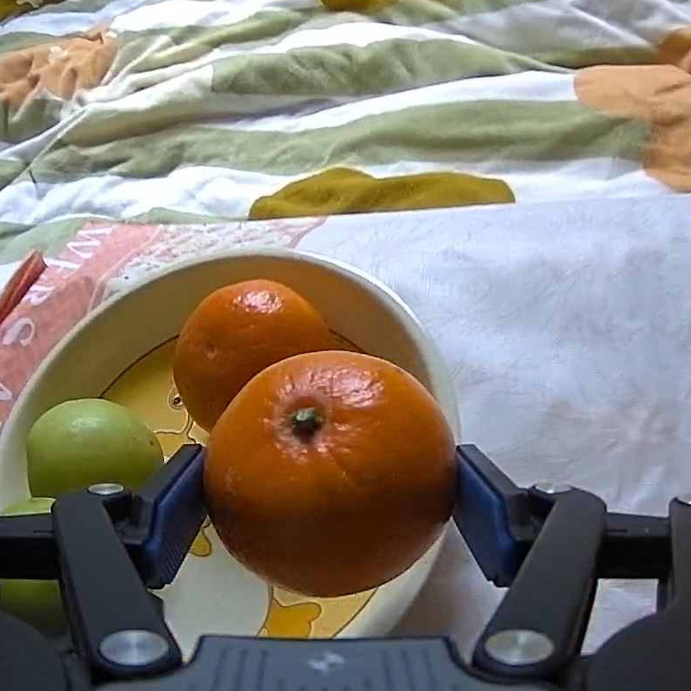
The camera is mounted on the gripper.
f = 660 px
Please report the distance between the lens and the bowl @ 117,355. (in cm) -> 30.0 cm.
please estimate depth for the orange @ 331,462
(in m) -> 0.113 m.
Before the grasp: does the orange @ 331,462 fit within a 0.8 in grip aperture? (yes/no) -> No.
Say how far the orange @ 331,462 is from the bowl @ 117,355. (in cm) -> 21.2 cm.
